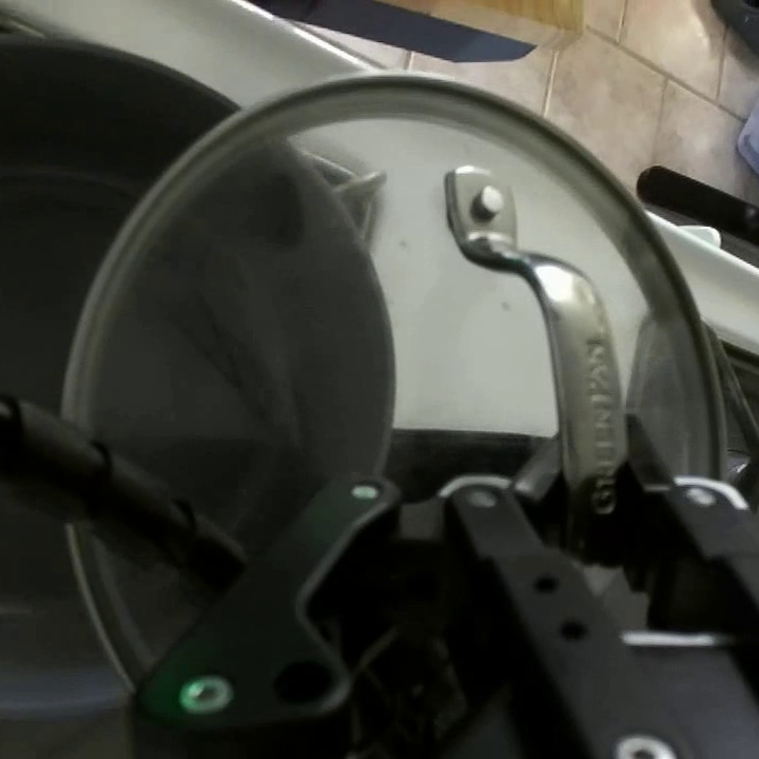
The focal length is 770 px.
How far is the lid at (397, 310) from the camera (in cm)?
19.0
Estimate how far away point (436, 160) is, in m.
0.194
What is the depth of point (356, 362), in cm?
18.8
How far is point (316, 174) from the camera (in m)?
0.182
